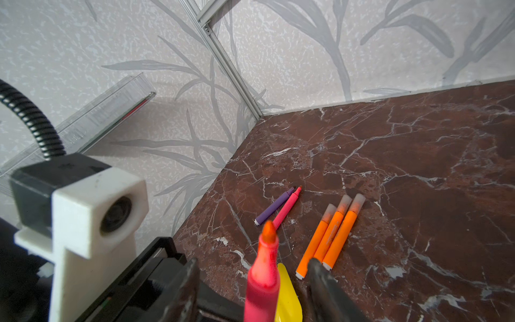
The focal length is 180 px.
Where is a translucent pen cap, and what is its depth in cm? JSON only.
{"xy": [346, 200], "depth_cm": 32.8}
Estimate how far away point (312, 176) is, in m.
0.423
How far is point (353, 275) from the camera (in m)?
0.263
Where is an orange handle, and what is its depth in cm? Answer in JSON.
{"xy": [301, 272], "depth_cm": 29.4}
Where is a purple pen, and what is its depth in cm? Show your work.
Location: (285, 196)
Opposite edges: (255, 224), (294, 187)
Size in pixels = √((294 - 255)² + (224 - 187)²) = 54 px
Physical size ≈ 11.9 cm
Depth = focal length · physical size / size in pixels = 180 · 11.9 / 54 = 39.7 cm
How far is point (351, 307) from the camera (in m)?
0.062
